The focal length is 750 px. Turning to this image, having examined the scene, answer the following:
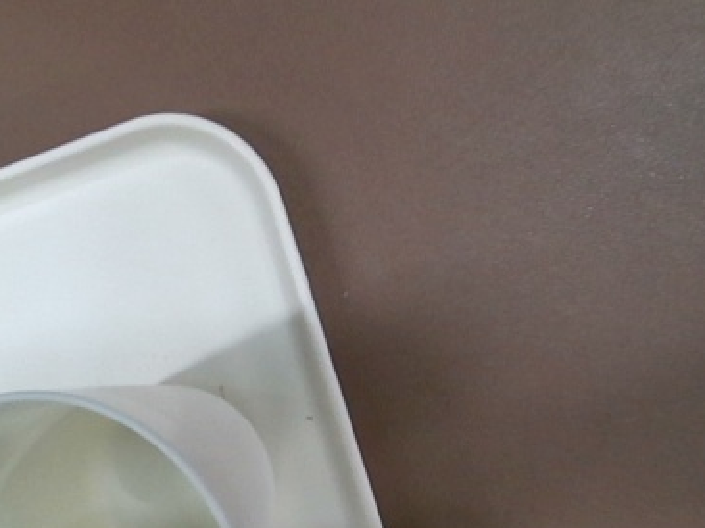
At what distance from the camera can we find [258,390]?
0.205 metres

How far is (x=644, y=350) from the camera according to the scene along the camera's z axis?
0.663ft

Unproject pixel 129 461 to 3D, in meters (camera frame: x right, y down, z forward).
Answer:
(-0.063, 0.056, 0.204)

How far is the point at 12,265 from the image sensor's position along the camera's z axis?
0.702 feet

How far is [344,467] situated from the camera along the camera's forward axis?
20.4cm

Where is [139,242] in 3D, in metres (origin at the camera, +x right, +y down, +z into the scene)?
(-0.060, -0.006, 0.208)

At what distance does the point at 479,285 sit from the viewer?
20.6 cm

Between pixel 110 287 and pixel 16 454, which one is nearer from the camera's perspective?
pixel 16 454

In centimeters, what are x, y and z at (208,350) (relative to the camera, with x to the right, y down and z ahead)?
(-4.1, 2.4, 20.7)

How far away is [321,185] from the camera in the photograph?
0.210 metres

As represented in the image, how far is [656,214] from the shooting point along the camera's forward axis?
20.3cm

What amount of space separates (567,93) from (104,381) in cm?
15.2

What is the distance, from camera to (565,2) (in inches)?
8.10

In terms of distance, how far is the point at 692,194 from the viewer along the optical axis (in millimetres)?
202

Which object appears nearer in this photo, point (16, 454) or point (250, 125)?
point (16, 454)

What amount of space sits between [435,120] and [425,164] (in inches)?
0.48

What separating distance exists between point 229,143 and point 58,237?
5.8cm

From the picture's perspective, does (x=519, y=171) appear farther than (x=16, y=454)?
Yes

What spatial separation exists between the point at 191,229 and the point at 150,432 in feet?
0.233

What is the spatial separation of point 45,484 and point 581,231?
158 mm

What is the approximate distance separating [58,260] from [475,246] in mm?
119
